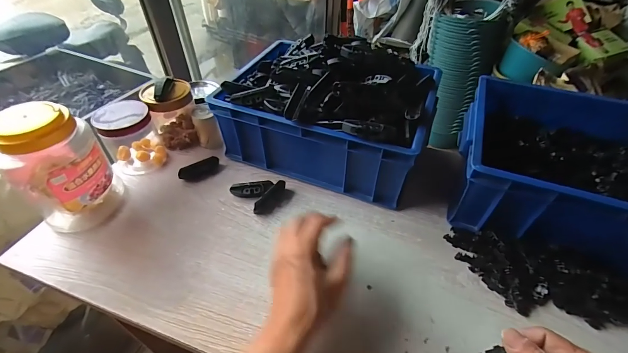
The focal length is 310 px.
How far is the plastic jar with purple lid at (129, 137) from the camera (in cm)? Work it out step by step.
Edges: (113, 102), (144, 174)
Real size ≈ 13.5 cm
Size in pixels = √((144 − 113)² + (174 − 102)²) = 78 px
Depth = focal length × real size ÷ size in pixels = 310 × 13.5 ÷ 78 = 53.7 cm
